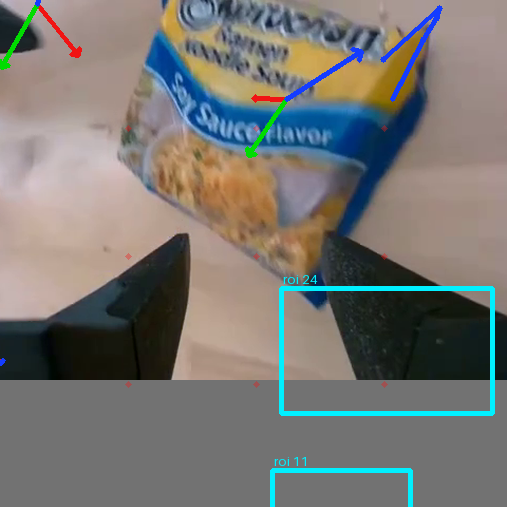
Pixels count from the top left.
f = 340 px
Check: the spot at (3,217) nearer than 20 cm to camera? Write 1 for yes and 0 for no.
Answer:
0
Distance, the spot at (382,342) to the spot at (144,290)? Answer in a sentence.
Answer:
As the crow flies, the spot at (382,342) to the spot at (144,290) is 5 cm.
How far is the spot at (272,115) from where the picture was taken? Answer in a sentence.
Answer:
Seen from the camera, the spot at (272,115) lies at a depth of 13 cm.
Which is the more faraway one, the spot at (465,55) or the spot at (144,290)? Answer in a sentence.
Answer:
Of the spot at (465,55) and the spot at (144,290), the more remote from the camera is the spot at (465,55).
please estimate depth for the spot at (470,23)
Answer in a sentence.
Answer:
From the lens, the spot at (470,23) is about 15 cm away.
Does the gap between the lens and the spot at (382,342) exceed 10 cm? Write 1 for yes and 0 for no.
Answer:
0
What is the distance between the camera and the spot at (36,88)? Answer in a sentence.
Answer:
The camera's distance to the spot at (36,88) comes out to 28 cm.
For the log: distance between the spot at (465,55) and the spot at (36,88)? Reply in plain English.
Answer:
Straight-line distance, the spot at (465,55) to the spot at (36,88): 31 cm.
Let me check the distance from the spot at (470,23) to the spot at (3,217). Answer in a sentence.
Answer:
The actual distance between the spot at (470,23) and the spot at (3,217) is close to 38 cm.
